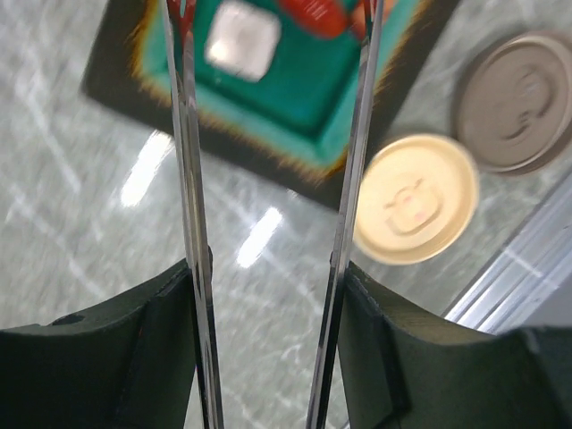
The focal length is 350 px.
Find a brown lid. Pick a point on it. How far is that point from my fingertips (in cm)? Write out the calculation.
Where the fingertips would meet: at (270, 258), depth ≈ 14.9 cm
Brown lid: at (513, 107), depth ≈ 29.5 cm
Forward = object depth − fingertip depth = 29.5 − 14.9 = 14.6 cm
Right of the fingertips ≈ 20.1 cm
Down from the fingertips ≈ -11.1 cm
Straight-line distance = √(forward² + right² + down²) = √(14.6² + 20.1² + (-11.1)²) = 27.2 cm
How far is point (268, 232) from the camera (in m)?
0.311
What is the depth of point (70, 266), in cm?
29.7
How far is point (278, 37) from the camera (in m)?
0.246
